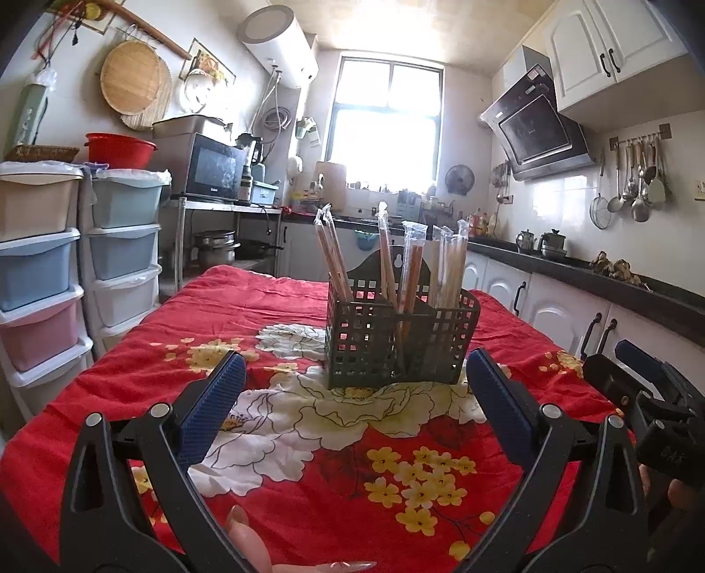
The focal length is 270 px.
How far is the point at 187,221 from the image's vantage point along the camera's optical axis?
133.4 cm

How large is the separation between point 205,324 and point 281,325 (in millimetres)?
121

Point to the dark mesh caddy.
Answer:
[399, 340]

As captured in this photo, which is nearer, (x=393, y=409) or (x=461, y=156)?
(x=393, y=409)

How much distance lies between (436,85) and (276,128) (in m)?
1.764

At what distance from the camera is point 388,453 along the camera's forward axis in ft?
0.642

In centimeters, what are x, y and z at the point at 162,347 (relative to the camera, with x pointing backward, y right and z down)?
(-27.4, -23.8, 8.4)

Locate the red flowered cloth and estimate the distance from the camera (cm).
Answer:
(309, 485), 15.2 cm

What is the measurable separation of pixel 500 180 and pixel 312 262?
1.792 m

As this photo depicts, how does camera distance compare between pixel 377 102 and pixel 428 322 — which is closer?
pixel 428 322

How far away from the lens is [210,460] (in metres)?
0.152

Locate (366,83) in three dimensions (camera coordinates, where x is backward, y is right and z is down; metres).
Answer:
(-2.328, 0.156, -2.094)

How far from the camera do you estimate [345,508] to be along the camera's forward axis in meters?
0.135

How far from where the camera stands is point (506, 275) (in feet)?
3.146

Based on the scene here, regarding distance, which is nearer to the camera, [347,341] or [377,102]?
[347,341]

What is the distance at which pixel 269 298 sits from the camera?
21.26 inches

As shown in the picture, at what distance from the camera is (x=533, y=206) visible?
154.2cm

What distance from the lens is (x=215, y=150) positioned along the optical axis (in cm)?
96.6

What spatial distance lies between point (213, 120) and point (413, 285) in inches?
44.81
